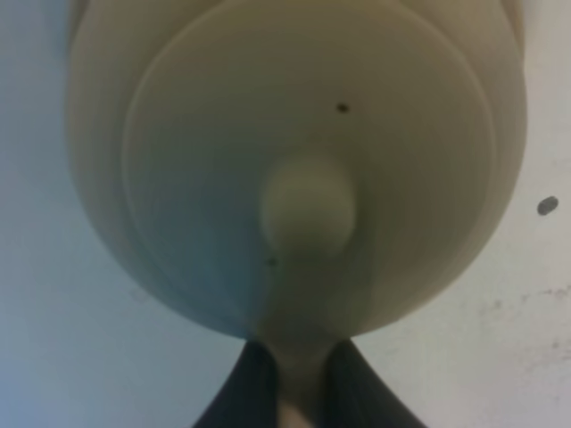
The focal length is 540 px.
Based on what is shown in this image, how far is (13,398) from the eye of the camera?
0.699 feet

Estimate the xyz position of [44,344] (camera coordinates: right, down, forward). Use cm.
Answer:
(-8.7, 4.8, 19.8)

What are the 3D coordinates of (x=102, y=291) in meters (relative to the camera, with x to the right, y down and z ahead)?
(-0.062, 0.027, 0.186)

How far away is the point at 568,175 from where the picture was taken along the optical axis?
16.3 cm

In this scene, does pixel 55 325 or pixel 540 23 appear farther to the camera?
pixel 55 325

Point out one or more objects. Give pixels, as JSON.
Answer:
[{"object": "lid knob", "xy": [310, 210]}, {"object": "loop handle", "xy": [299, 380]}]

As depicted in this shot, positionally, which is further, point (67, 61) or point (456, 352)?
point (456, 352)

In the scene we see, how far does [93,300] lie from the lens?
188 millimetres

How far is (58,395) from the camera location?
8.32 inches

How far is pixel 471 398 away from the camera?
208 mm

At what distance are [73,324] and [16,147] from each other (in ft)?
0.22

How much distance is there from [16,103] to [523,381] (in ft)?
0.64

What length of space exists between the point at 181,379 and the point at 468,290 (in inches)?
4.34

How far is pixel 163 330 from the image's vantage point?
19.3cm

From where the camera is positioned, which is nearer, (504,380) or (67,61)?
(67,61)

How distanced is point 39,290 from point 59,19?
9.2cm

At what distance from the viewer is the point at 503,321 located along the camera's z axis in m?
0.19

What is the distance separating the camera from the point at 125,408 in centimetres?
21.5
